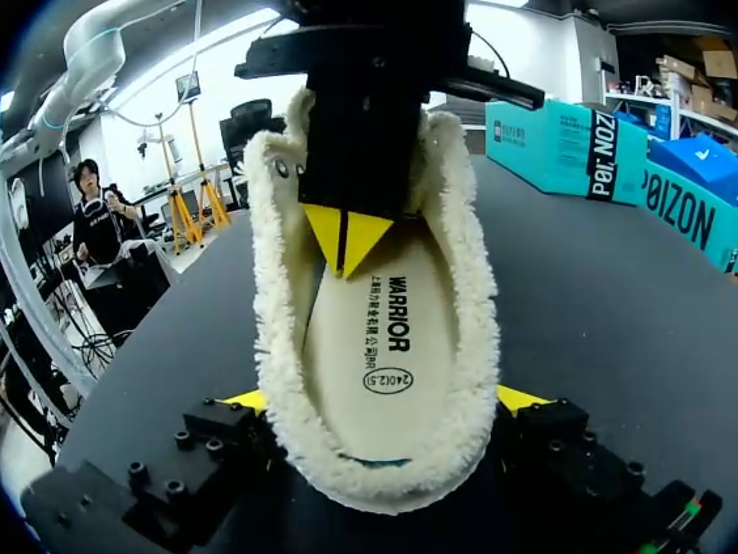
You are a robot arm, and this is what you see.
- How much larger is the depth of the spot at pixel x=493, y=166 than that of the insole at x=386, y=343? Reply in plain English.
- Looks like 15.8 in.
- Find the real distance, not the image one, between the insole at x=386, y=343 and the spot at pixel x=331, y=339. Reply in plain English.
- ~0.8 in
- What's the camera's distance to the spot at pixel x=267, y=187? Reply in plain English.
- It's about 3.9 in away.
